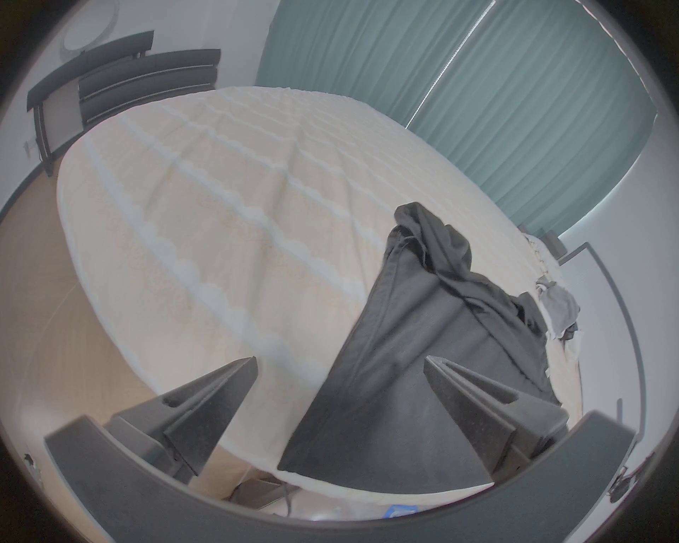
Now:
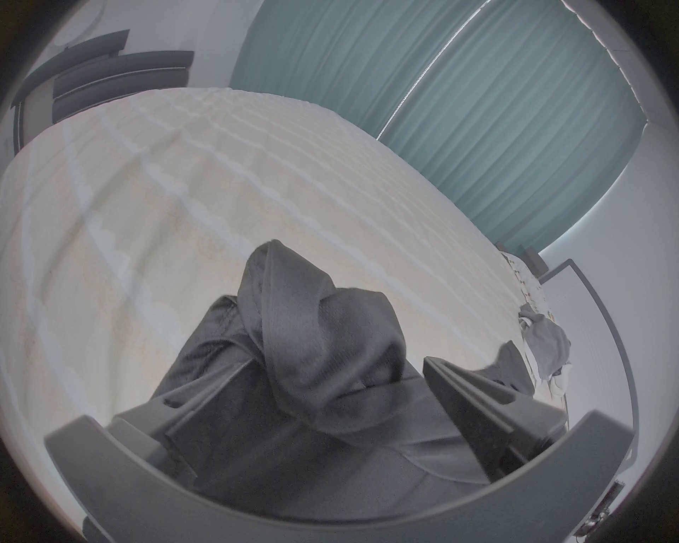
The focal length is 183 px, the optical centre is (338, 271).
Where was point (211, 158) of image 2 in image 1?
[338, 152]
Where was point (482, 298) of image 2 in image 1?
[506, 260]
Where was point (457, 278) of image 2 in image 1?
[487, 243]
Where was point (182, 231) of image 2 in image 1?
[357, 195]
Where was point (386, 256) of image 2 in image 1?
[446, 221]
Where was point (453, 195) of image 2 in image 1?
[479, 180]
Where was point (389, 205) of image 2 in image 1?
[439, 189]
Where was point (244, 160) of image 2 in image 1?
[356, 155]
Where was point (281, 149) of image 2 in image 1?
[367, 147]
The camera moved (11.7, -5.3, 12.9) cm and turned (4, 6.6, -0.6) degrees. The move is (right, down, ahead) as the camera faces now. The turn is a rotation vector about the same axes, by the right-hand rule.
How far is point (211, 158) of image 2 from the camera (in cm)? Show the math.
Same point in image 1: (338, 152)
Lens distortion: too large to triangulate
Depth ≈ 16.6 cm
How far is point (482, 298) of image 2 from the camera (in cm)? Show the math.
Same point in image 1: (506, 260)
Lens distortion: too large to triangulate
Depth ≈ 33.3 cm
